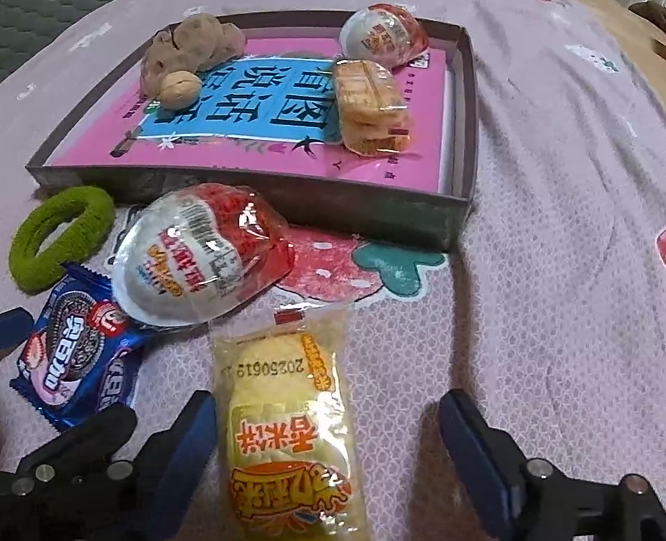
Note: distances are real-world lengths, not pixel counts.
dist the spot at (36, 216) to the spot at (134, 360): 15 cm.
depth to the spot at (36, 216): 18 cm.
the spot at (251, 448) camera range: 9 cm.
the spot at (325, 407) depth: 10 cm.
z offset the spot at (308, 76) from the spot at (134, 360): 12 cm.
